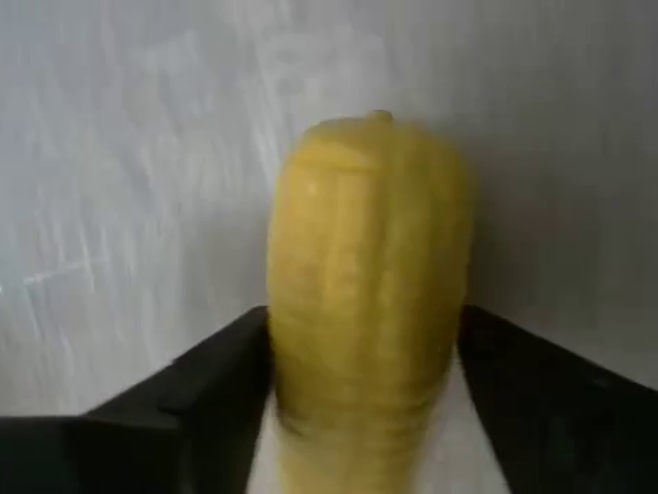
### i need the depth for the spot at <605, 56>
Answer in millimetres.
Approx. 98 millimetres.

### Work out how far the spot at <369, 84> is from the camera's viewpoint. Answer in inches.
Approx. 4.3 inches.

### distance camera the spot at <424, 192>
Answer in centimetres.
Approx. 8.0 centimetres.

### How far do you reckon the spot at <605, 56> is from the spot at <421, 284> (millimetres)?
Approx. 68 millimetres.

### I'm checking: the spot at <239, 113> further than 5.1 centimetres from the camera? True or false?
True.

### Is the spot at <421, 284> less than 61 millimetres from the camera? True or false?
False.

